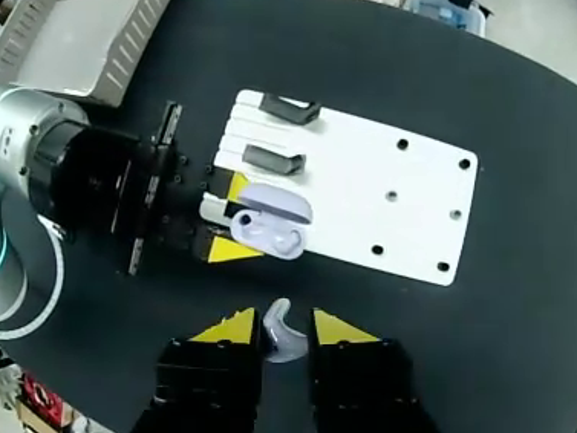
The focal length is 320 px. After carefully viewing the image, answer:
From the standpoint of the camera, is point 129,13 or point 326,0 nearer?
point 129,13

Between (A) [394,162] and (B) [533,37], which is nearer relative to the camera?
(A) [394,162]

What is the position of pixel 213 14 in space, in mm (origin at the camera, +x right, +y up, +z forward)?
(-108, 287, 388)

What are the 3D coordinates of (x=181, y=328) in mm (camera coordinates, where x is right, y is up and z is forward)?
(-128, -137, 359)

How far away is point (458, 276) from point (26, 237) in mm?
612

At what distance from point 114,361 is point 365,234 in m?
0.367

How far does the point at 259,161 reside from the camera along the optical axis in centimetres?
33.1

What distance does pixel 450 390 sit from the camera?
1.076 ft

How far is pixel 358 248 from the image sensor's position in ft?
1.120

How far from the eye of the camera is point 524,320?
12.75 inches

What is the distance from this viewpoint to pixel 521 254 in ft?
1.084

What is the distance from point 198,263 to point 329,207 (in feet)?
0.535

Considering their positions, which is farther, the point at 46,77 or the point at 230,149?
the point at 46,77

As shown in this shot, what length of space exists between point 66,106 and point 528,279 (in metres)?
0.542

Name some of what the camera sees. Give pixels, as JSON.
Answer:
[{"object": "earbud", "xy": [279, 343]}]

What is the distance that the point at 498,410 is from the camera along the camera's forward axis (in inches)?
12.52

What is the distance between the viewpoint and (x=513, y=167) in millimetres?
338

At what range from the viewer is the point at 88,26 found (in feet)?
1.344
